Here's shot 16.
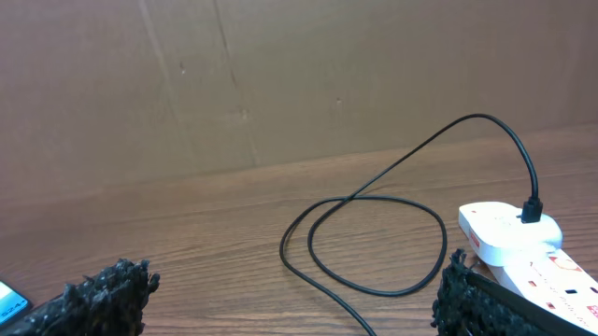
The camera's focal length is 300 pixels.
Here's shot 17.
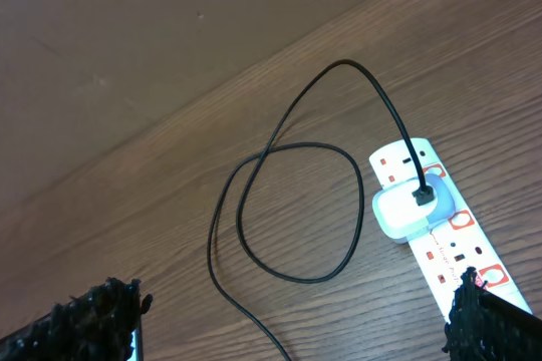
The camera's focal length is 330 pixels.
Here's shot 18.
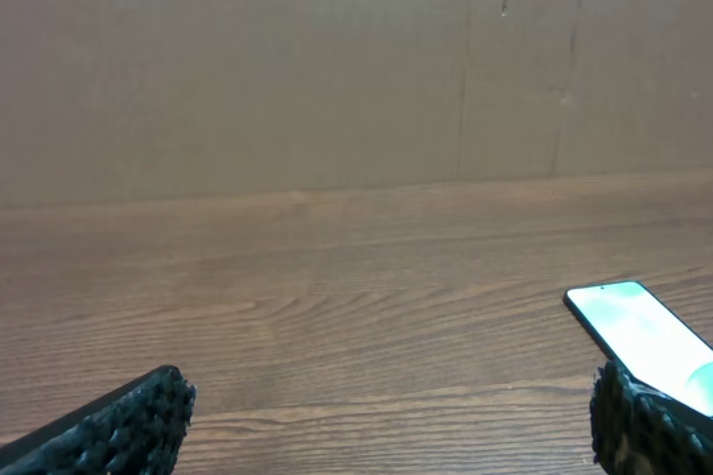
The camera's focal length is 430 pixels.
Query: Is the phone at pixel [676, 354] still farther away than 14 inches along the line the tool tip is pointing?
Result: no
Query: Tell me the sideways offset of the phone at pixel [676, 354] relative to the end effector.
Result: right 8.2 inches
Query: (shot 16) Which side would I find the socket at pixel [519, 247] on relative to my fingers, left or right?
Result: right
